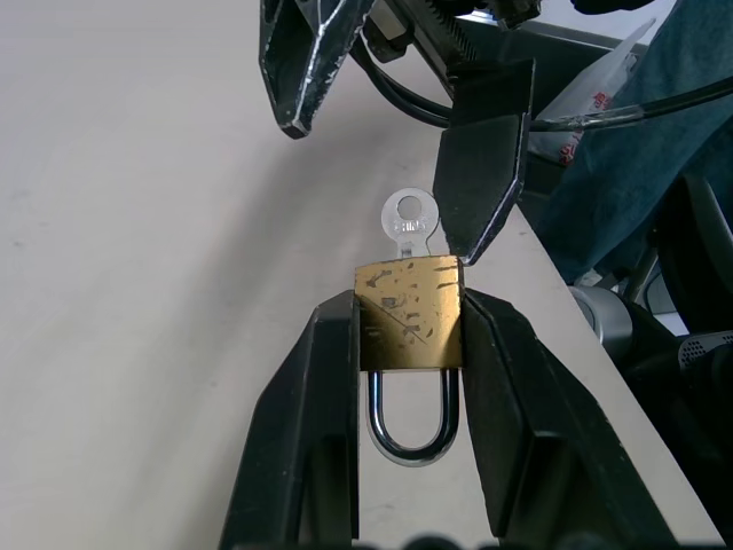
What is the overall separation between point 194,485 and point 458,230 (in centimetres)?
14.0

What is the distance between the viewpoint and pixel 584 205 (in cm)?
66.2

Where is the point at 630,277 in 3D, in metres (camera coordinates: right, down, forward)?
(0.410, 0.000, 0.693)

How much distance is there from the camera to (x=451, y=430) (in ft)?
0.30

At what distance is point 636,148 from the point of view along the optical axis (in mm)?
566

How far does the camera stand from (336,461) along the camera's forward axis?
0.06 m

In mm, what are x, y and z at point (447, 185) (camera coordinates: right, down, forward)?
(24, -27, 130)

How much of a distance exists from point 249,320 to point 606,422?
185mm

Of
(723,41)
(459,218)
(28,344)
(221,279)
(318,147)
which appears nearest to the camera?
(459,218)

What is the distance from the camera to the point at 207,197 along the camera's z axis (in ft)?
0.89

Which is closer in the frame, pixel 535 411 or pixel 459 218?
pixel 535 411

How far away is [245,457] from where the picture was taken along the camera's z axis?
0.199 ft

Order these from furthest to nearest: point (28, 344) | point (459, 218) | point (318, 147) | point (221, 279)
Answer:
1. point (318, 147)
2. point (221, 279)
3. point (28, 344)
4. point (459, 218)

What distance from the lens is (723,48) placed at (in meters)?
0.48

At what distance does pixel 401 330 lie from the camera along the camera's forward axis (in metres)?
0.09

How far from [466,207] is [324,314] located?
0.185ft

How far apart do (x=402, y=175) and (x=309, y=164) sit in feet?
0.20

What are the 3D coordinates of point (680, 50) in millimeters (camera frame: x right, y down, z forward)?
(361, -260, 509)

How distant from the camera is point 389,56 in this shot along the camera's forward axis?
0.15m

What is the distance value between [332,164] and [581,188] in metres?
0.49

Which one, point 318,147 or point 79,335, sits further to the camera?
point 318,147

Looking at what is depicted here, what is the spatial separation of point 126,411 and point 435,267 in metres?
0.16

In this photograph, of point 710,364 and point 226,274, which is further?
point 710,364
